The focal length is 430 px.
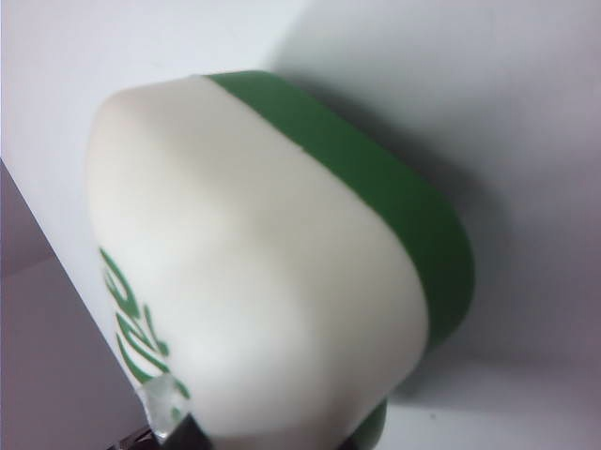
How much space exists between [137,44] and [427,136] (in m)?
0.129

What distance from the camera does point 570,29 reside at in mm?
72

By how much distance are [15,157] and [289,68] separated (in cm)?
38.3

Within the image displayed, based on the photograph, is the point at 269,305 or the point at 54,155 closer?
the point at 269,305

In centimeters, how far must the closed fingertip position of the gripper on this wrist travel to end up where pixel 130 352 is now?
3.2

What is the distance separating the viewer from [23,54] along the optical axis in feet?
0.903

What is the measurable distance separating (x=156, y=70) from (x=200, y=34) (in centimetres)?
3.6

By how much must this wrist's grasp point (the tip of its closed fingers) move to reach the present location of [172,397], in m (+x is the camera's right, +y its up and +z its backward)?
(-0.016, 0.005, 0.017)

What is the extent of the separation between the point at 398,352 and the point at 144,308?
4.5 cm

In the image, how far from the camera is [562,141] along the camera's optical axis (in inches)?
3.17

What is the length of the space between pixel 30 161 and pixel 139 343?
0.346 m

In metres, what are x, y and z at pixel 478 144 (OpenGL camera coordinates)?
(0.037, 0.017, -0.092)

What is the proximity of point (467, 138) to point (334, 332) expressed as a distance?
2.16 inches

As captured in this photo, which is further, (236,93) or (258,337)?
(236,93)

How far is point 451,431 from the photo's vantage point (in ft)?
0.445

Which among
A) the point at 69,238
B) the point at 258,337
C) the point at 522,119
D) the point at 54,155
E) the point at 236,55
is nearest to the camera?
the point at 258,337

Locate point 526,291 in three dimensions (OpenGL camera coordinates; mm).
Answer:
(50, -15, -98)

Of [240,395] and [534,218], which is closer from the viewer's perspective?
[240,395]

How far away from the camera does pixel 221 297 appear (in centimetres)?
6.5

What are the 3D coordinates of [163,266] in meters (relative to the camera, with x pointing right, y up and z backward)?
(-0.024, -0.007, -0.071)

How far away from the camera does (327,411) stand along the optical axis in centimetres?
6.6

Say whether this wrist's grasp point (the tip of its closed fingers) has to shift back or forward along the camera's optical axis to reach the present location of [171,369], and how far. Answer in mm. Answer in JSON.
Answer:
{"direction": "back", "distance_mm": 19}

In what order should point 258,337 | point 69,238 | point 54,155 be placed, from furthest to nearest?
point 69,238 → point 54,155 → point 258,337

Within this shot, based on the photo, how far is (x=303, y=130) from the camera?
8.2 centimetres

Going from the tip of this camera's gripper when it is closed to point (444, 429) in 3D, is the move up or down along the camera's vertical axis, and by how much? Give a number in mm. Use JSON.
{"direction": "down", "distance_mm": 29}

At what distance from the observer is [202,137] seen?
77 millimetres

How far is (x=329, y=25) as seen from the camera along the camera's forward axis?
10.5 cm
